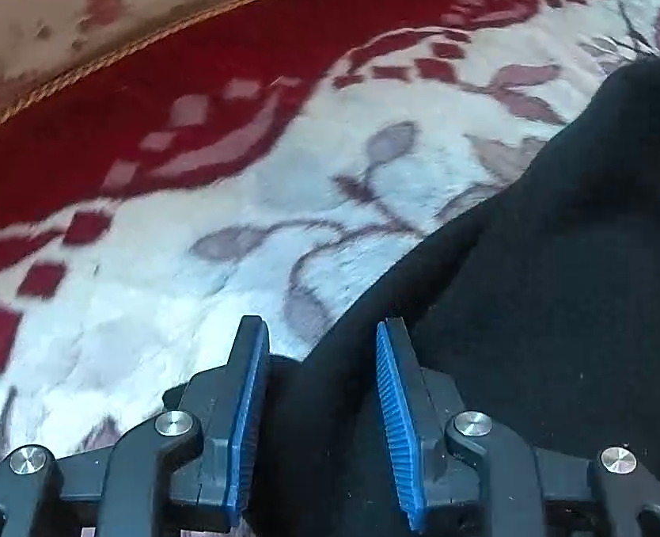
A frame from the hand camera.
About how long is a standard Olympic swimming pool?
50 metres
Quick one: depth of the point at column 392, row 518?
approx. 106 millimetres
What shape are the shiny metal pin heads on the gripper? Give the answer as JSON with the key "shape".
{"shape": "round"}
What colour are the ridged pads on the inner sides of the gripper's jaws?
The ridged pads are blue.
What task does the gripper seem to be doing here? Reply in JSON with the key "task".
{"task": "handling a piece of dark cloth"}
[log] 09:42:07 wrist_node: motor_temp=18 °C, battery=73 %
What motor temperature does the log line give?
The log line gives a motor temperature of 18 °C.
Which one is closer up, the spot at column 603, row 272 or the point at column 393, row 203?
the spot at column 603, row 272
